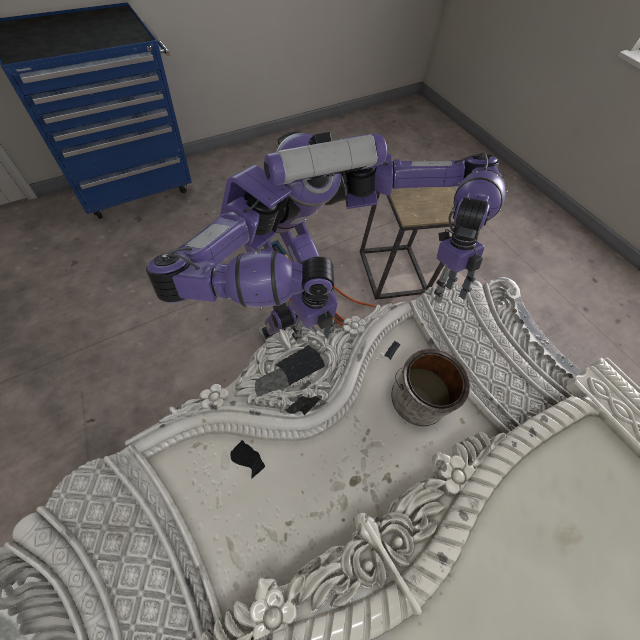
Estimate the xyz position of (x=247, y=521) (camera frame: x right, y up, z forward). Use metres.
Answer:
(-0.199, -0.552, 1.033)

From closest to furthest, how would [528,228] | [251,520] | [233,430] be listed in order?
[251,520] → [233,430] → [528,228]

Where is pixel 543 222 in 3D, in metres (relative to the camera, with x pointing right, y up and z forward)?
(1.698, 0.741, 2.863)

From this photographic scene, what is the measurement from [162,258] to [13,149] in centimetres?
226.1

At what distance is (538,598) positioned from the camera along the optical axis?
2.974 feet

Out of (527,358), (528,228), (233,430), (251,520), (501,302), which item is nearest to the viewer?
(251,520)

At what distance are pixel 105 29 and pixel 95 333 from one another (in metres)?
1.544

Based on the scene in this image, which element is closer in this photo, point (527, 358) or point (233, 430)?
point (233, 430)

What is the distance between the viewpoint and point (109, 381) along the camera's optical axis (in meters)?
1.933

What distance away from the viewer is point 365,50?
3034 millimetres

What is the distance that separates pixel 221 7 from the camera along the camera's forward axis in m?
2.287

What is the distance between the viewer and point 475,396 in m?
1.256

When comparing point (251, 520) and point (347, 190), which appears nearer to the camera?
point (251, 520)

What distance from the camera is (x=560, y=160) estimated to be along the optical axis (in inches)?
112.01

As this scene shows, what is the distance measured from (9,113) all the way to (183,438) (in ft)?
7.452

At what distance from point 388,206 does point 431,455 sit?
81.62 inches

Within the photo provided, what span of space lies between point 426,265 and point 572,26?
1.794m

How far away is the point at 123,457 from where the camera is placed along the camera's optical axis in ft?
3.504

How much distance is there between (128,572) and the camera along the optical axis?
3.051 ft

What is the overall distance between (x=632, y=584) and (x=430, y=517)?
51.6cm

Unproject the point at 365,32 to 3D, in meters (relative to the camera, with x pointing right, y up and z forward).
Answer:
(0.352, 2.225, 2.915)

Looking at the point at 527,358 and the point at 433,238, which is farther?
the point at 433,238

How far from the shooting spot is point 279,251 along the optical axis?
8.149ft
